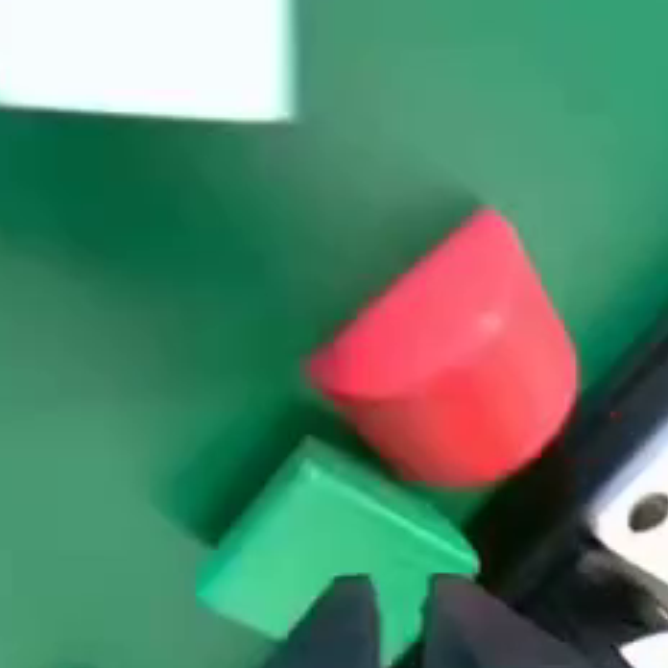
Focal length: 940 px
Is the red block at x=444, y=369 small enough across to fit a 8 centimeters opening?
Yep.

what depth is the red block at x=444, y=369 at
15.1 centimeters.

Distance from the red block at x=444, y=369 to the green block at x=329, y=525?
3.4 centimeters.

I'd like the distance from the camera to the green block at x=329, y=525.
16.4 centimeters.

